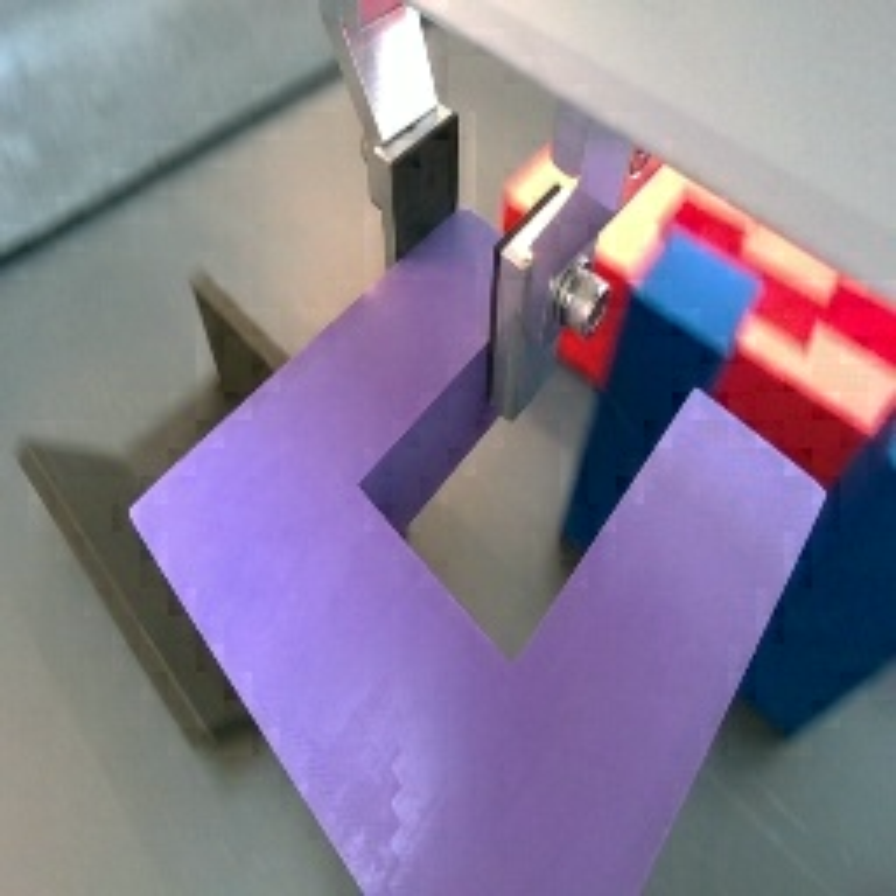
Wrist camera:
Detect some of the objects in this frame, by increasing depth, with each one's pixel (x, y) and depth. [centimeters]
- blue block: [680, 327]; 14.9 cm
- blue block: [831, 631]; 16.0 cm
- red block: [820, 397]; 20.0 cm
- red block: [852, 309]; 24.0 cm
- red block: [778, 306]; 25.6 cm
- red block: [771, 253]; 25.6 cm
- red block: [701, 222]; 26.3 cm
- red block: [537, 176]; 26.5 cm
- red block: [593, 355]; 26.5 cm

